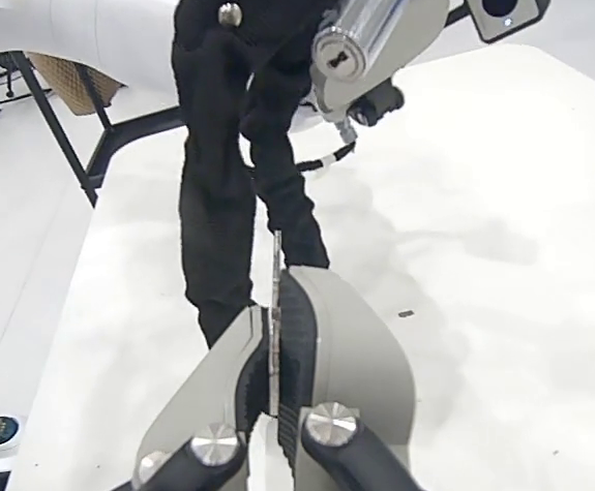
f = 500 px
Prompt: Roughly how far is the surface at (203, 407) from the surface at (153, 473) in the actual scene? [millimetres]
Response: I get 17 millimeters.

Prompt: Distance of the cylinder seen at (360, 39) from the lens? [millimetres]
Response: I'd estimate 156 millimeters.

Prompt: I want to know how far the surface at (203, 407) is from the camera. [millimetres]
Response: The depth is 90 millimeters.

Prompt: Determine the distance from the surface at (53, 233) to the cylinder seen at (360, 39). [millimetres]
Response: Somewhere around 2250 millimeters.

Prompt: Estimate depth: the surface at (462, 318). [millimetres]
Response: Looks like 345 millimeters.

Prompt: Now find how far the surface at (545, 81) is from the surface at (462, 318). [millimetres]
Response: It comes to 409 millimeters.

